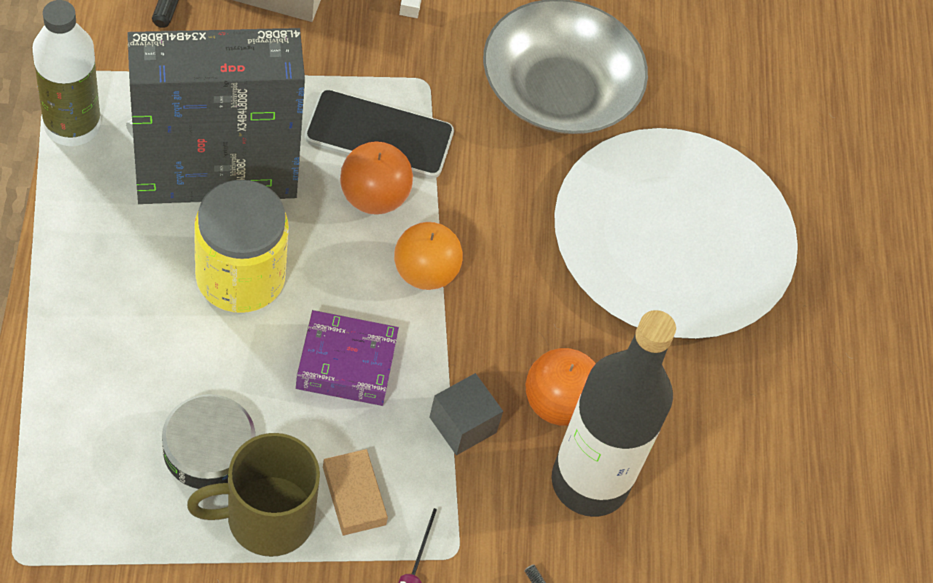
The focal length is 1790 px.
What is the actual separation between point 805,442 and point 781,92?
16.72 inches

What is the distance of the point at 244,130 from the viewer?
66.87 inches

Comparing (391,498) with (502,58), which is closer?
(391,498)

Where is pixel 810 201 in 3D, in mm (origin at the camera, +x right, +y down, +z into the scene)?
(363, -95, 1890)

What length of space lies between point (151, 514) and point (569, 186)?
0.55 m

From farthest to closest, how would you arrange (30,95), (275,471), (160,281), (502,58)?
(30,95) → (502,58) → (160,281) → (275,471)

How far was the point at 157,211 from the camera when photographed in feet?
5.86

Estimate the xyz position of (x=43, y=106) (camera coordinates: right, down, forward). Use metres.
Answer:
(-0.420, -0.183, 1.773)

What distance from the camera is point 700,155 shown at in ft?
6.19

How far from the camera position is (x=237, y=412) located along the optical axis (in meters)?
1.65

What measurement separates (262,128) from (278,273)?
13.9 cm

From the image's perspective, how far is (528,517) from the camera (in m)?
1.67

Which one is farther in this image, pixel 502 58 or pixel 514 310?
pixel 502 58

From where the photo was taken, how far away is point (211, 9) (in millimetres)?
1922

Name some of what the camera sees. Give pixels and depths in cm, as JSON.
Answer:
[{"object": "box", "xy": [355, 492], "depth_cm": 163.7}, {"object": "cube", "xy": [466, 414], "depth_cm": 166.2}]

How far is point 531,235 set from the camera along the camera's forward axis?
1.83 metres

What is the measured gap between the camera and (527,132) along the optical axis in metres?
1.89

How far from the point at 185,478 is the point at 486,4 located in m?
0.66
